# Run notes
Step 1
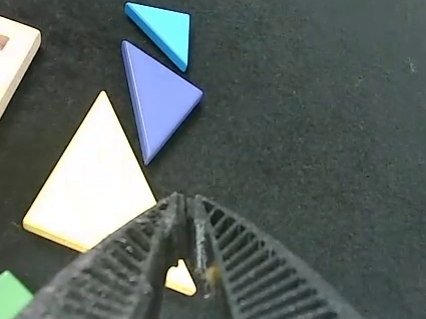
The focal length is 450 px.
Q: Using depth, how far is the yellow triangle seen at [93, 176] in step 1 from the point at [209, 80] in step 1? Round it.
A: around 8 cm
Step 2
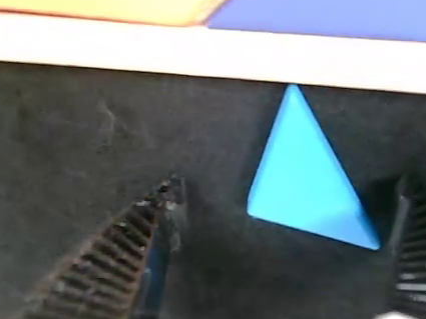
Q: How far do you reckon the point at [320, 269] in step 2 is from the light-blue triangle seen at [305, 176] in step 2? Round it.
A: around 3 cm
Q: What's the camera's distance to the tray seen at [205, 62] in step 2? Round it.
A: around 10 cm
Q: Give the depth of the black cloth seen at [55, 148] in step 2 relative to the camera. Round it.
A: around 12 cm
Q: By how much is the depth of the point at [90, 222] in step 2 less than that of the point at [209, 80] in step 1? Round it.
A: 9 cm
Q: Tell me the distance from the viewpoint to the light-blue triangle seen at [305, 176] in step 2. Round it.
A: around 11 cm
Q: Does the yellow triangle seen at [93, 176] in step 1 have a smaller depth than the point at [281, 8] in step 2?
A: no
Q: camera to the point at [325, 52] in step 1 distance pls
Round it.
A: around 26 cm
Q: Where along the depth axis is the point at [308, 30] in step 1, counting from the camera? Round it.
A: around 27 cm
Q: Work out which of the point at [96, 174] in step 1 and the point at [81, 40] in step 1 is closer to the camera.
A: the point at [96, 174] in step 1
